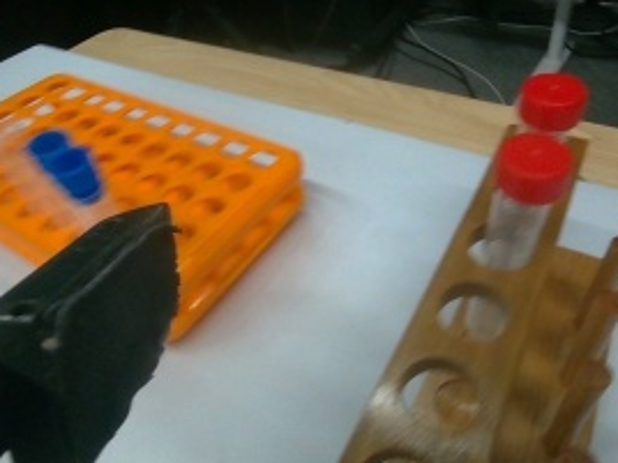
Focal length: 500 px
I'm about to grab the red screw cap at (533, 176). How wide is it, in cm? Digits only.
1.9
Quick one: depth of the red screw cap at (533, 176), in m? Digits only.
0.136
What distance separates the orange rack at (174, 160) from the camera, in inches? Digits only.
11.8
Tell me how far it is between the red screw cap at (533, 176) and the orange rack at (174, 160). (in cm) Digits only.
22.5
